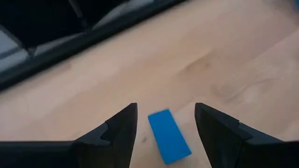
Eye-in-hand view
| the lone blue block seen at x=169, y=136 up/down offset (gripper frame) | Down 5.9 centimeters. |
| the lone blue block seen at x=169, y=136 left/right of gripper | Right. |
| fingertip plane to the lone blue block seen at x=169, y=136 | 4.8 centimeters. |
